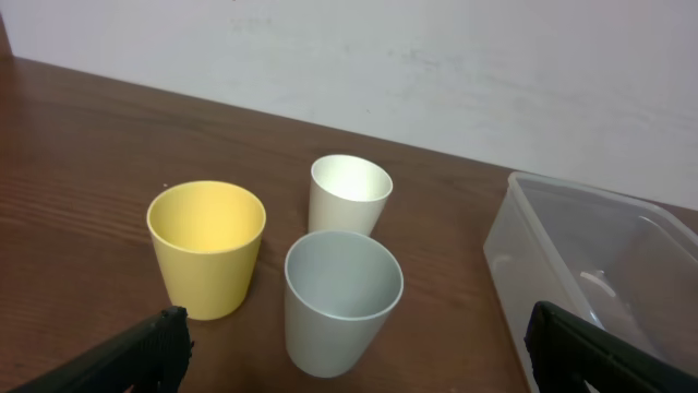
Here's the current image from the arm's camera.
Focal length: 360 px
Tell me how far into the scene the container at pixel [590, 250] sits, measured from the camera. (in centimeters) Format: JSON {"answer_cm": 41.0}
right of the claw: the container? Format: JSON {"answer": true}
